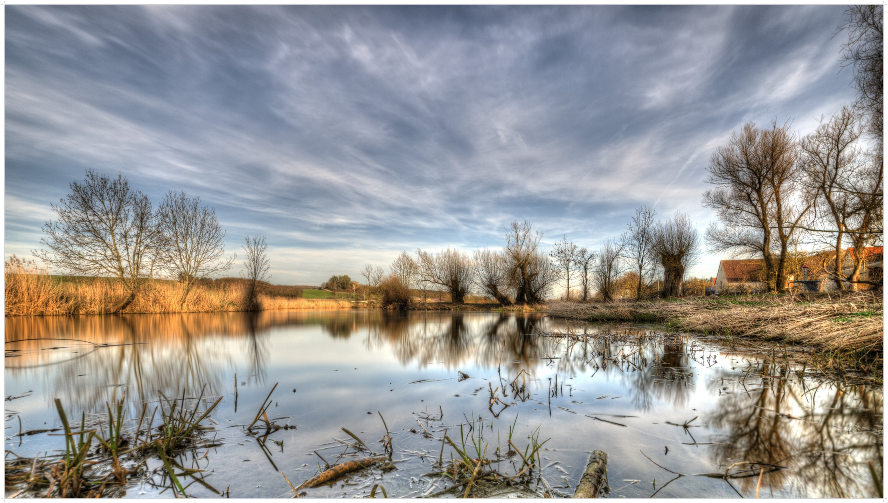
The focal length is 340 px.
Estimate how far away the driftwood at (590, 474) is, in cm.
185.3
